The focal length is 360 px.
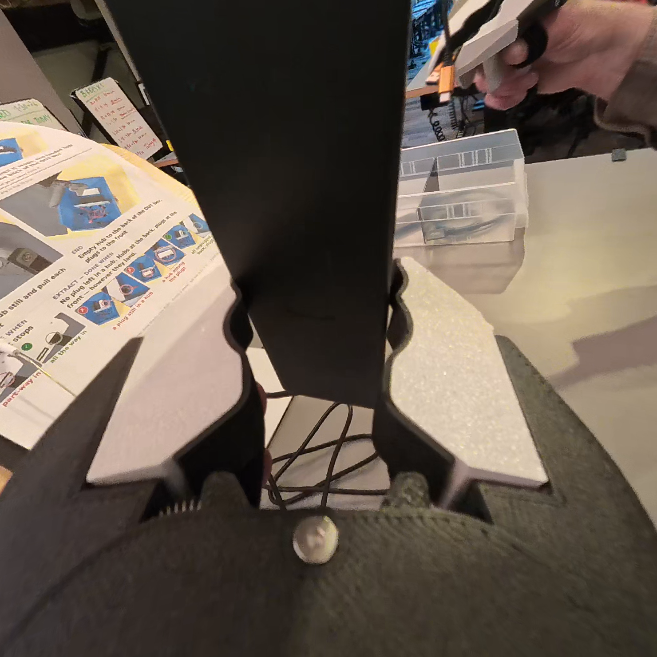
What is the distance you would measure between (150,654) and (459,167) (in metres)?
0.766

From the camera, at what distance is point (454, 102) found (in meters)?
3.325

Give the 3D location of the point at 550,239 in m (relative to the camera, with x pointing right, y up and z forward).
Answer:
(0.324, 0.138, 0.523)

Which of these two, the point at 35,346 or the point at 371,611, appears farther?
the point at 35,346

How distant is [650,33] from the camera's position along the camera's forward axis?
294 mm

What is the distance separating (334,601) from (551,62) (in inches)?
18.01

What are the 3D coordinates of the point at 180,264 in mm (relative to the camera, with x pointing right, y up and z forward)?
(-156, 72, 362)

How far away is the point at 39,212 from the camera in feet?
1.050

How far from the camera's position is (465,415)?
0.073m

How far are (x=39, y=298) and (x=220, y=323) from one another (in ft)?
0.960

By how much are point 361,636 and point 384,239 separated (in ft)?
0.222

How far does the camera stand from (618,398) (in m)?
0.345

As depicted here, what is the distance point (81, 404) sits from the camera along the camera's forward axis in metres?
0.073

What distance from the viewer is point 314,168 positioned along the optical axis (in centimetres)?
6.9

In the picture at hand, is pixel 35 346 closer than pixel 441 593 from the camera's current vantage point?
No

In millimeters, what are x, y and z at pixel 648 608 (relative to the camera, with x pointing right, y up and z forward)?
(41, -35, 52)

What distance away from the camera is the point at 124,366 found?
81mm

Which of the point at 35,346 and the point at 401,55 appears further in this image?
the point at 35,346

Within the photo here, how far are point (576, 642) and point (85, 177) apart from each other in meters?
0.472

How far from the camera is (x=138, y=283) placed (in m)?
0.333

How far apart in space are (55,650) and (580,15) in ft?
1.524
